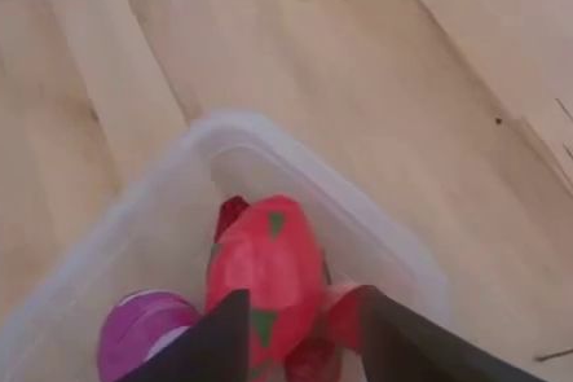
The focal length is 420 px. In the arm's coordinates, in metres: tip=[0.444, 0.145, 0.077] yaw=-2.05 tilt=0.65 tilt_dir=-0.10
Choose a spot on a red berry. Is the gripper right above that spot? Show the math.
Red berry: at (314, 359)
Going straight down, the gripper lands at: (334, 311)
Gap right in the image: about -0.010 m
Gap up in the image: about -0.018 m
Image right, in the arm's axes = (cos(yaw), sin(yaw)) = (cos(-2.05), sin(-2.05)) = (-0.461, -0.887)
Image up, in the arm's axes = (-sin(yaw), cos(yaw)) = (0.887, -0.461)
Move = gap right * image right + gap up * image up = -0.010 * (-0.461, -0.887) + (-0.018) * (0.887, -0.461) = (-0.011, 0.017) m
New position = tip + move = (0.444, 0.145) + (-0.011, 0.017) = (0.433, 0.162) m
Length of the move = sqrt((-0.011)^2 + 0.017^2) = 0.02025 m
Lined up (within 0.02 m)? 0.02025 >= 0.02, so no
